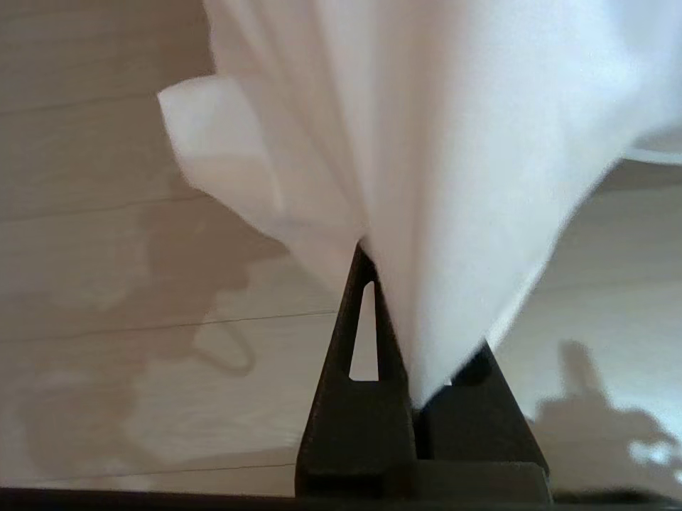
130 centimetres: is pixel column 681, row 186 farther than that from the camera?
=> Nope.
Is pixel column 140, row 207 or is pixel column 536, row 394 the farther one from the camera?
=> Pixel column 140, row 207.
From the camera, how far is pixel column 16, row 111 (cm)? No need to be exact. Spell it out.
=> Seventy-five centimetres.
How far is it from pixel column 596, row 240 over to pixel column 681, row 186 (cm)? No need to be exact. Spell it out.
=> Fifteen centimetres.
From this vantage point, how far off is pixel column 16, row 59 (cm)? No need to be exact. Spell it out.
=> Seventy-eight centimetres.
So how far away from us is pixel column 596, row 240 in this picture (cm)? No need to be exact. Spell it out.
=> Sixty-three centimetres.
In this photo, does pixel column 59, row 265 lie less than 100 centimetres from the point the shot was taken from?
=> Yep.
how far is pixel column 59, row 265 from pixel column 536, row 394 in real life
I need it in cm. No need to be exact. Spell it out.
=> Seventy centimetres.
